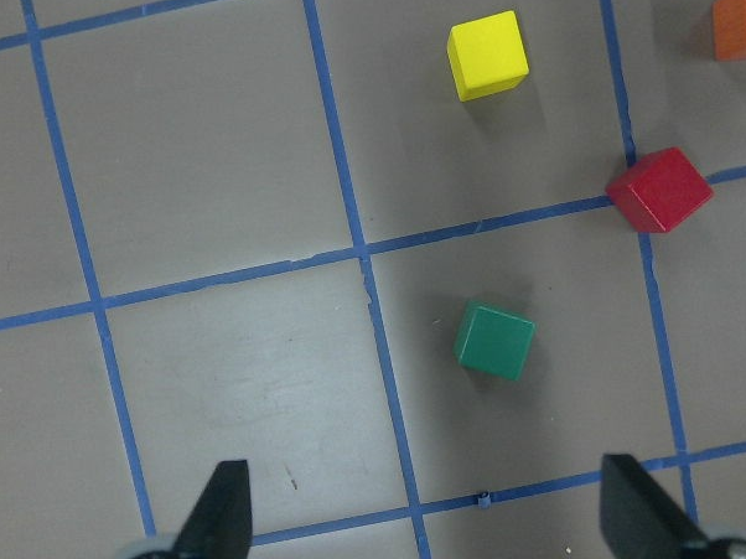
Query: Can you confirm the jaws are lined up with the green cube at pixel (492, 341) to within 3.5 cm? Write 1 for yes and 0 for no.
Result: 0
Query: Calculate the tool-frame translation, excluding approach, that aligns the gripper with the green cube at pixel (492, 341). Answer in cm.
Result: right: 7.7 cm, down: 3.7 cm
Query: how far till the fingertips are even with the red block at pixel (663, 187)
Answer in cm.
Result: 29.5 cm
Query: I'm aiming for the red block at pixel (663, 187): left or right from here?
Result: right
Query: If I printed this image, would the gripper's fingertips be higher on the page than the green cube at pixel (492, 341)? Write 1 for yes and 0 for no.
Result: 0
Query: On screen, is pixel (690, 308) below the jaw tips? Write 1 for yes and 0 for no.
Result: 0
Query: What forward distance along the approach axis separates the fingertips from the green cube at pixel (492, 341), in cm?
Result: 29.1 cm
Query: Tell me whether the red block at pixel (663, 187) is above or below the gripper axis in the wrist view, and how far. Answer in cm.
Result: up: 8.3 cm
